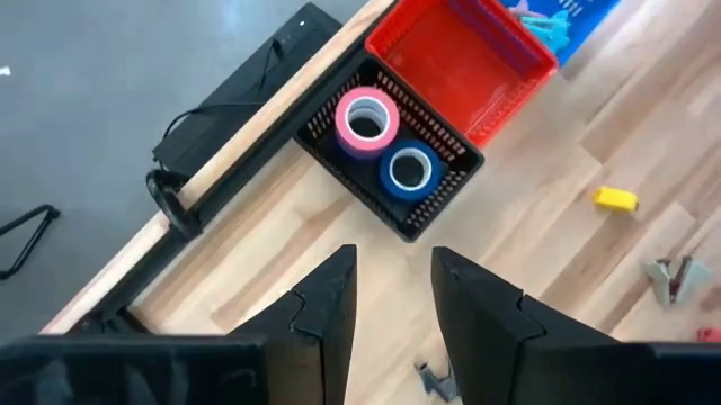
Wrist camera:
Question: From where this photo was taken, how far away is the surface at <612, 132> in centimeters? Number only.
Answer: 41.8

Question: Of the surface at <418, 60> and the surface at <220, 350>, which has the smaller depth?
Answer: surface at <220, 350>

Question: Distance, the surface at <398, 262> to the tape rolls seen at <368, 118> in centimeters? Number only.
Answer: 15.8

Question: From the surface at <220, 350>, how far is the surface at <612, 132> in centimeters? Number only.
Answer: 49.8

Question: Please report the distance between the lens and the tape rolls seen at <368, 118>. Give it in centimeters. Number only.
Answer: 39.1

Question: Kindly provide the distance between the surface at <418, 60> and the surface at <576, 163>. Give it in centimeters. Number only.
Answer: 21.4

Question: Estimate the distance between the camera and the surface at <398, 262>. Give it in centimeters. Number only.
Answer: 39.7

